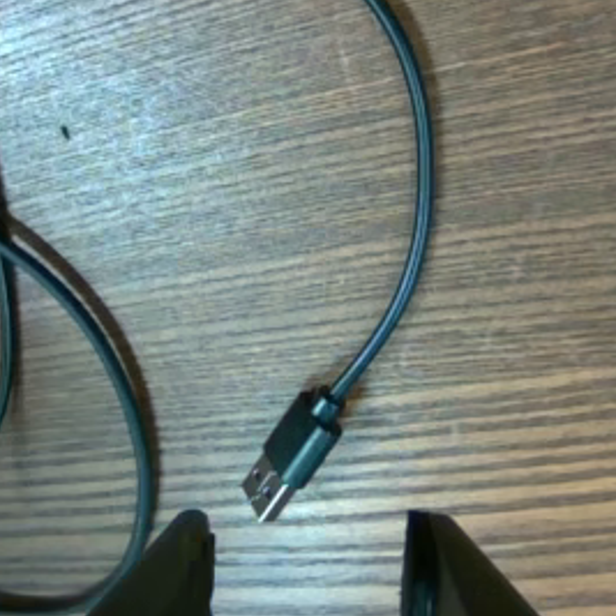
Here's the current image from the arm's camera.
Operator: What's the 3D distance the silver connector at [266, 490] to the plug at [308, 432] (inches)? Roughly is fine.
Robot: 1 inch
